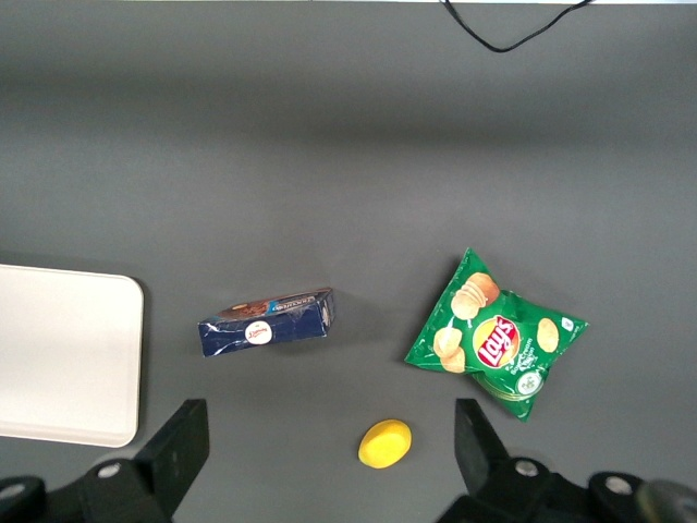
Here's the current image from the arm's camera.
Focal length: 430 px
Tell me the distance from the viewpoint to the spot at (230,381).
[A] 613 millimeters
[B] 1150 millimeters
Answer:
A
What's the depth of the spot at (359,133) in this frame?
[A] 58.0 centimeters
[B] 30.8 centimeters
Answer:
A
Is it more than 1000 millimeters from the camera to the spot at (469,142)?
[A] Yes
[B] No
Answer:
B
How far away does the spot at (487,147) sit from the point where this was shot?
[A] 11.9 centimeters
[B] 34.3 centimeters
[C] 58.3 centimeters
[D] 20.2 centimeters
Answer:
C
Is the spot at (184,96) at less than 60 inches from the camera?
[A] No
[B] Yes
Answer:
B
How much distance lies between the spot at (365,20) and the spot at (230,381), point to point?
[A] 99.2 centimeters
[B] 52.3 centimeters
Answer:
B
